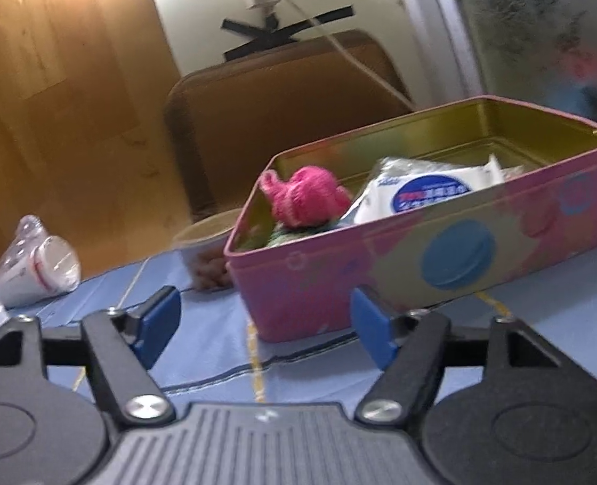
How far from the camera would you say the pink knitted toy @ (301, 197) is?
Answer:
Estimated at 348 mm.
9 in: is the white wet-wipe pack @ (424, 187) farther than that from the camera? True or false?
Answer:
True.
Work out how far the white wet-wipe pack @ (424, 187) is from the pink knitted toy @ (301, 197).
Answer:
roughly 111 mm
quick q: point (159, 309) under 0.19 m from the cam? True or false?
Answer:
True.
